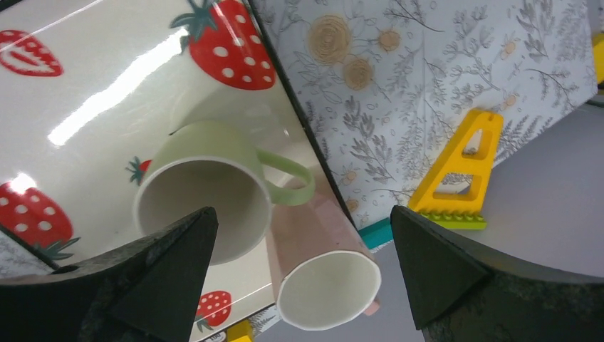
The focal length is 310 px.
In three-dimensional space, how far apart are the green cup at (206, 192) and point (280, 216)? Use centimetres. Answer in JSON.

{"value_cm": 6.8}

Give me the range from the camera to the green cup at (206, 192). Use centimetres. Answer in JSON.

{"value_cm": 25.3}

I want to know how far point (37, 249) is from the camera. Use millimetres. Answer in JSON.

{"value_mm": 266}

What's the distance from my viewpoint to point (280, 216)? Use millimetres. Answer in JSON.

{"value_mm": 278}

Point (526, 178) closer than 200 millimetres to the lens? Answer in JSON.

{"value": false}

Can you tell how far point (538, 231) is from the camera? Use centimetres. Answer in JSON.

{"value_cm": 33.0}

